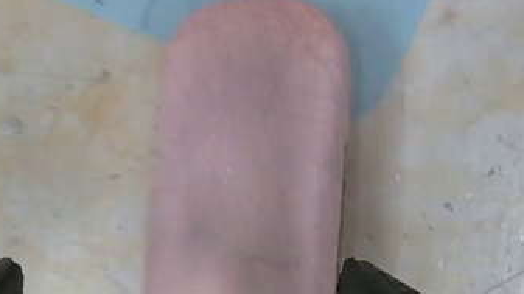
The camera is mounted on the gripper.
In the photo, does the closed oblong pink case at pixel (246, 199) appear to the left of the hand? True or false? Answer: false
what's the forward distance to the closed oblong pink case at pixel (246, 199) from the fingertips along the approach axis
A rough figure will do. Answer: 3 cm or so.
